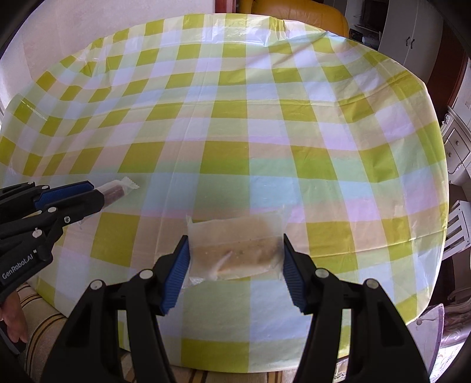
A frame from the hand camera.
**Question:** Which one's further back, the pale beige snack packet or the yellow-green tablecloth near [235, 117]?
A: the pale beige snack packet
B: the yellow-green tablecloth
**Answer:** B

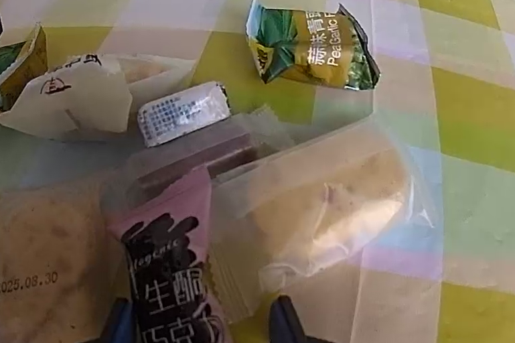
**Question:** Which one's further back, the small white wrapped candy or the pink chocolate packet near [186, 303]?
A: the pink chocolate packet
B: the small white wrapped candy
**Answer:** B

